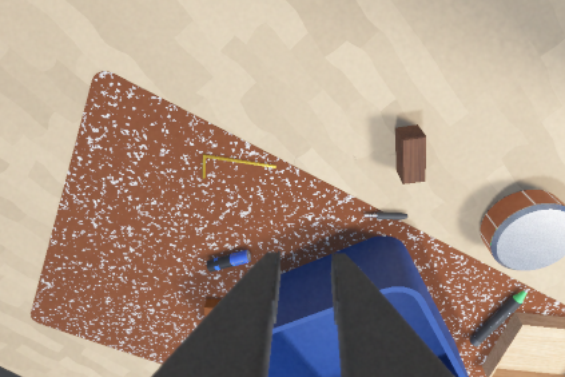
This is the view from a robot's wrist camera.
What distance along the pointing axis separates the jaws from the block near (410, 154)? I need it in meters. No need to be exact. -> Around 0.20 m
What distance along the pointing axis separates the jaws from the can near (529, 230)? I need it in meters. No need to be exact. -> Around 0.20 m
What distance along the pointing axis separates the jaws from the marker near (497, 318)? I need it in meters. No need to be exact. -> Around 0.22 m
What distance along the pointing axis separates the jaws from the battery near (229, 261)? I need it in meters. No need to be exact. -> Around 0.22 m
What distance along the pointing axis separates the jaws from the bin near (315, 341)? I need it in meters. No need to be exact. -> Around 0.23 m
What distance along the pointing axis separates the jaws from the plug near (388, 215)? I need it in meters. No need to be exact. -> Around 0.23 m
